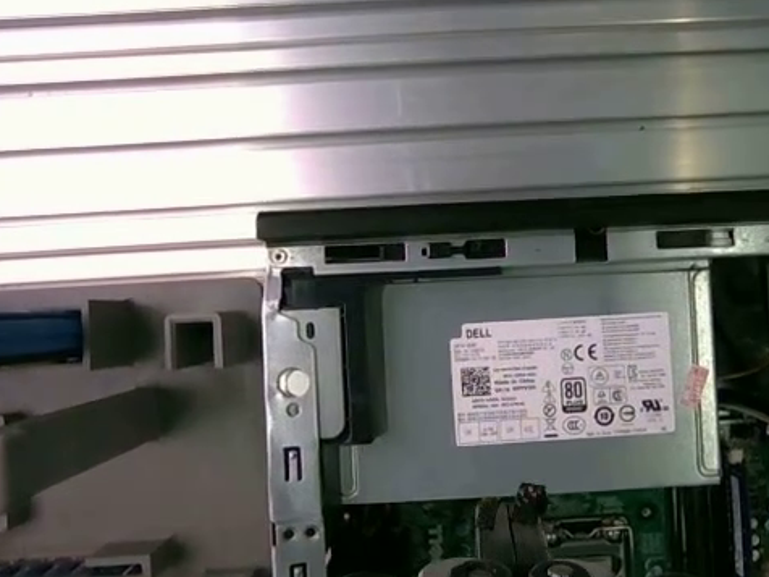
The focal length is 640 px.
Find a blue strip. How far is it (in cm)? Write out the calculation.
Pixel: (18, 338)
Opposite edges: (18, 312), (19, 364)
Apparent size = sqrt((19 - 18)^2 + (364 - 312)^2) = 52 px
Real size ≈ 2.4 cm
Depth = focal length * real size / apparent size = 640 * 2.4 / 52 = 29.5 cm
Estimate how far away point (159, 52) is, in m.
0.380
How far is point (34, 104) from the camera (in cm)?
37.9
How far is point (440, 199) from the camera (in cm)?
38.2
